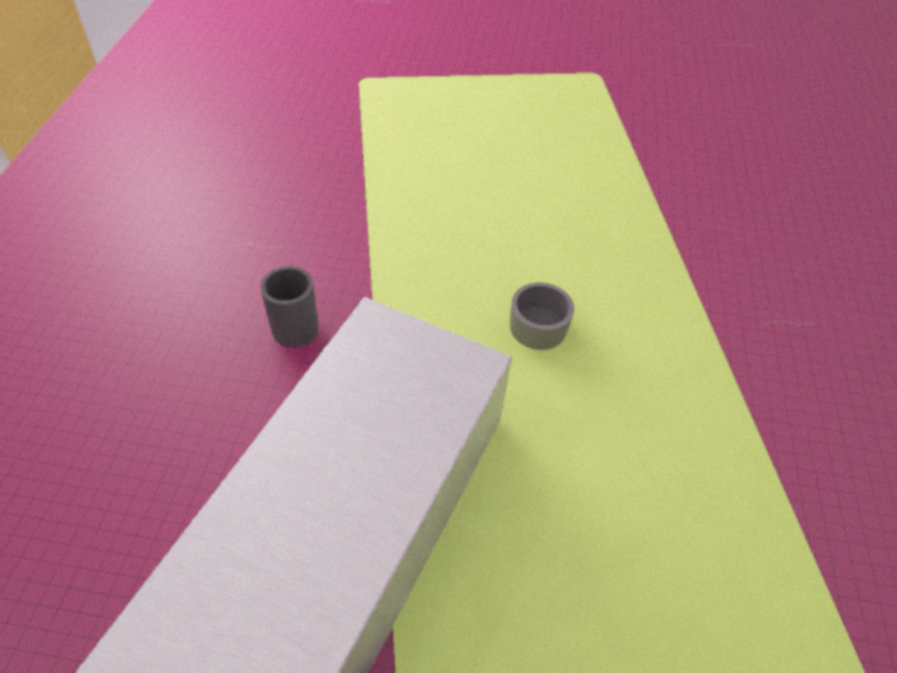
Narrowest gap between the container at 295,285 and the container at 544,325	12 centimeters
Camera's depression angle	51°
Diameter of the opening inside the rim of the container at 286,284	3 centimeters
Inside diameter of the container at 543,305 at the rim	3 centimeters
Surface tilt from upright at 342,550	90°
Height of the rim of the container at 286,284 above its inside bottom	4 centimeters
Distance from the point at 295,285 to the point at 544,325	16 centimeters
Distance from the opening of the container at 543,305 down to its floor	2 centimeters
